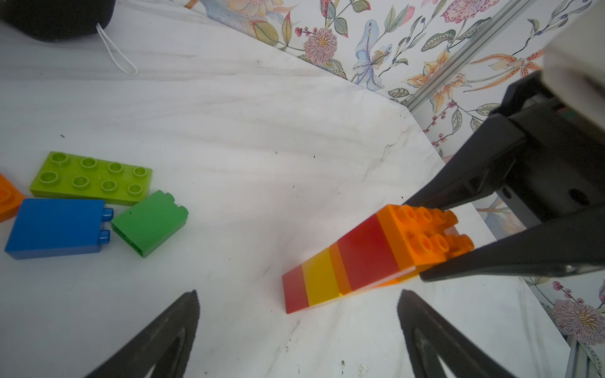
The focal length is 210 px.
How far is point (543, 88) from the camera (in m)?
0.11
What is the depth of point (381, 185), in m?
0.40
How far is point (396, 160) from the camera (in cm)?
48.8
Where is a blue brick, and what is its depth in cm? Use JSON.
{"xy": [54, 227], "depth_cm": 13.1}
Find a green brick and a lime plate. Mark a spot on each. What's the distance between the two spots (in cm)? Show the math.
Green brick: at (149, 222), depth ≈ 15.9 cm
Lime plate: at (91, 177), depth ≈ 15.9 cm
Gap in the image plane ≈ 5.4 cm
Depth gap = 15.9 - 15.9 = 0.0 cm
Total distance = sqrt(gap in the image plane^2 + depth gap^2) = sqrt(5.4^2 + 0.0^2) = 5.4 cm
